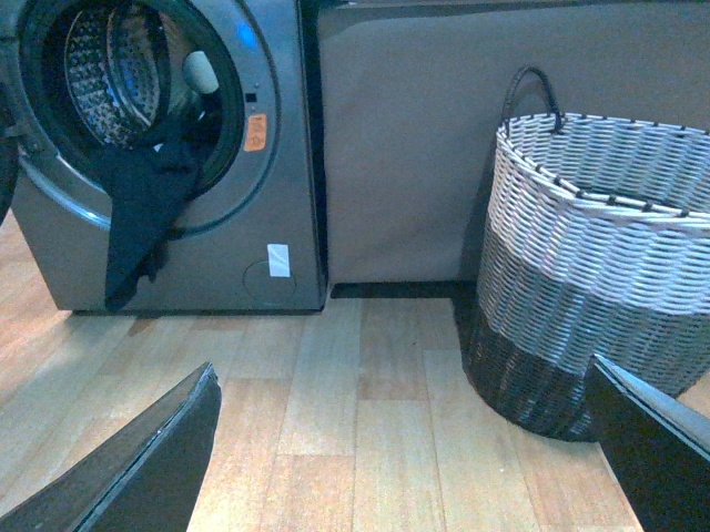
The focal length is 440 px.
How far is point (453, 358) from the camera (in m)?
0.898
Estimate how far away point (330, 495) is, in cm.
64.3
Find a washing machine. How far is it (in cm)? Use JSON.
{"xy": [233, 224], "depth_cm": 81.2}
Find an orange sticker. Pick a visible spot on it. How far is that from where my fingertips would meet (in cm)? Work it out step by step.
Where the fingertips would meet: at (390, 370), depth ≈ 10.0 cm
Orange sticker: at (255, 143), depth ≈ 76.8 cm
Forward = object depth - fingertip depth = 76.8 - 10.0 = 66.8 cm
Right of the fingertips ≈ -18.2 cm
Down from the fingertips ≈ -24.5 cm
Distance = √(forward² + right² + down²) = √(66.8² + (-18.2)² + (-24.5)²) = 73.4 cm
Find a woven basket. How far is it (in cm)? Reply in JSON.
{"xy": [595, 266], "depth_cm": 54.4}
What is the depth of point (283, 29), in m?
0.684
